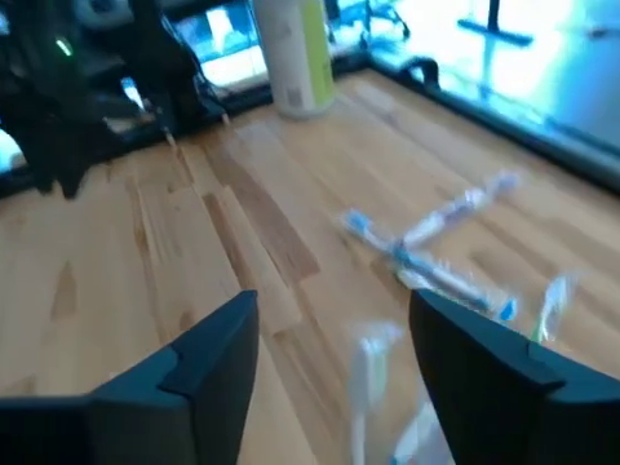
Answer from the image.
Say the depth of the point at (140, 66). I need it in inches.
26.9in
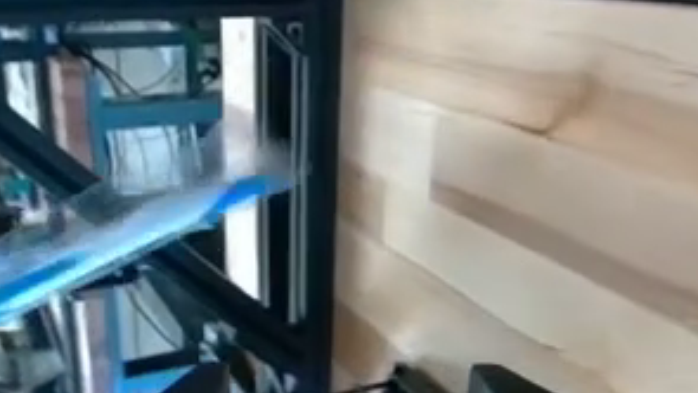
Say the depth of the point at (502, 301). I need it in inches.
12.7in
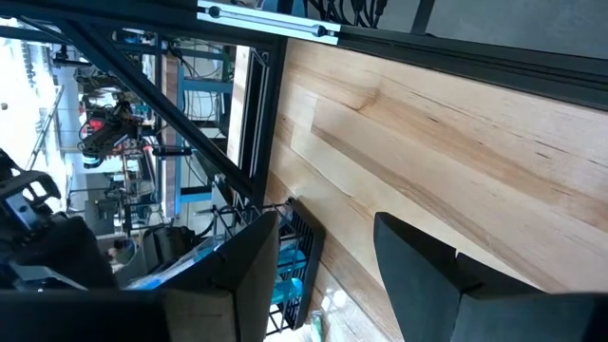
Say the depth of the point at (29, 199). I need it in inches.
10.4in
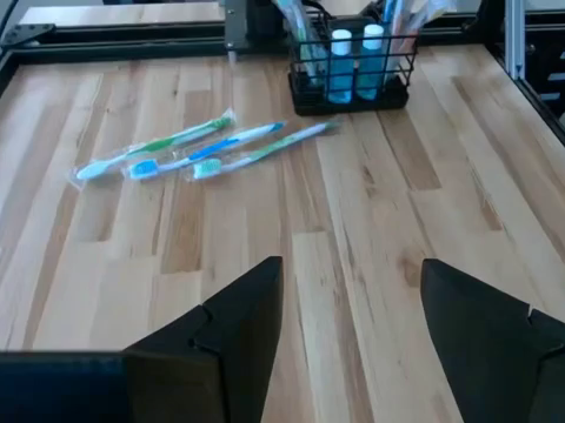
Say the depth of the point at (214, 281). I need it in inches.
14.1in
